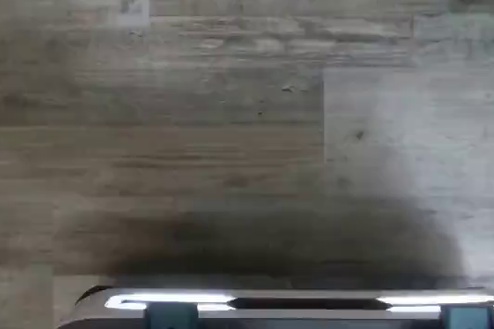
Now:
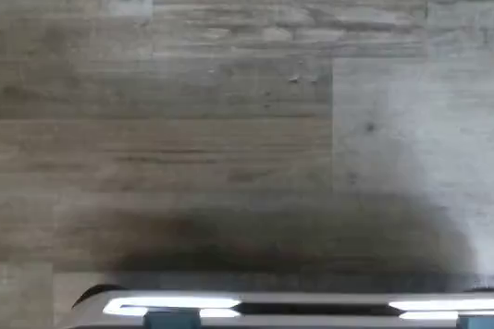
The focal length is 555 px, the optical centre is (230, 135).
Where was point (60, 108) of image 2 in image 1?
[60, 116]
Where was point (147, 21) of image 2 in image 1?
[144, 32]
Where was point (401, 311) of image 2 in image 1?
[388, 305]
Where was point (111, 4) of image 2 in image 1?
[109, 15]
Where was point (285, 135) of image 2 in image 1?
[278, 141]
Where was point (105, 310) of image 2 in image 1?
[107, 305]
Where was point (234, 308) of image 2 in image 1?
[230, 303]
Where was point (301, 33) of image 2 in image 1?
[292, 44]
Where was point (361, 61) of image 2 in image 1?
[350, 70]
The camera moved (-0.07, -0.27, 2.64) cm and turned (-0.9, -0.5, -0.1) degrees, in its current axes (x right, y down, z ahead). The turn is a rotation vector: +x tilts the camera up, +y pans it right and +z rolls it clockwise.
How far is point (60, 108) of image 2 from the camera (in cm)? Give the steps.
In image 1: (60, 116)
Lens distortion: small
Without the rotation = (60, 116) rotated by (0.9, 0.5, 0.1) degrees = (65, 107)
Disparity in x = 65 - 60 = 5 px, too small to triangulate
Estimated depth ≈ 77.7 cm
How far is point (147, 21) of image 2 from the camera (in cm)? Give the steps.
In image 1: (144, 32)
Lens distortion: small
Without the rotation = (144, 32) rotated by (0.9, 0.5, 0.1) degrees = (149, 23)
Disparity in x = 149 - 147 = 2 px, too small to triangulate
Estimated depth ≈ 77.0 cm
